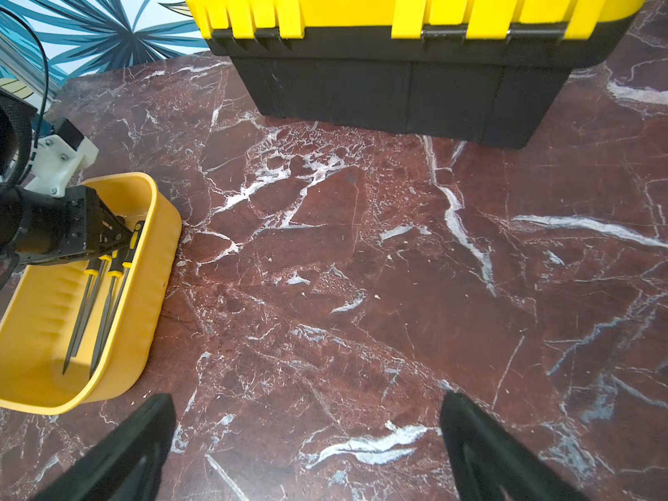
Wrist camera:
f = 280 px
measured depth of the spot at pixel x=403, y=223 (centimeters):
30.4
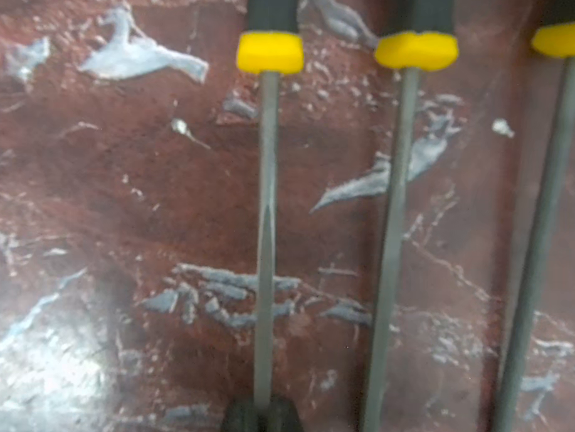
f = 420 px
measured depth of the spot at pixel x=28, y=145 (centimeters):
8.5
